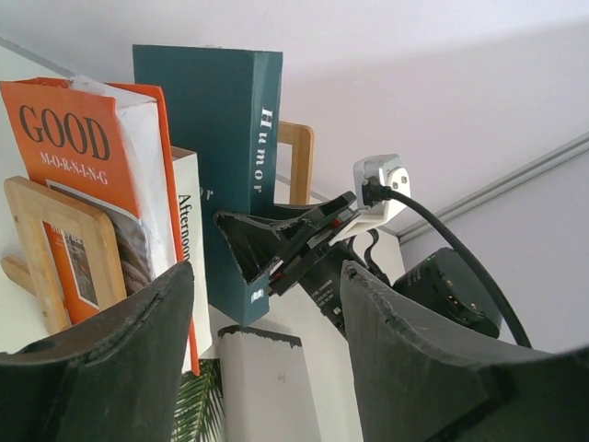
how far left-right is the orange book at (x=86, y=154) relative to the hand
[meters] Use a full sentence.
The side-to-side move that centers the gripper on the orange book at (x=86, y=154) is 0.139 meters left.

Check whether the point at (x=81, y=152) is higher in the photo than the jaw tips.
Yes.

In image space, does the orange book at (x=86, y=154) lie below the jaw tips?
No.

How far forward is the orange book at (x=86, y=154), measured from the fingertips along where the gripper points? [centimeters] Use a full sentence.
Measured along the approach axis, the fingertips are short of the orange book at (x=86, y=154) by 15.1 centimeters.

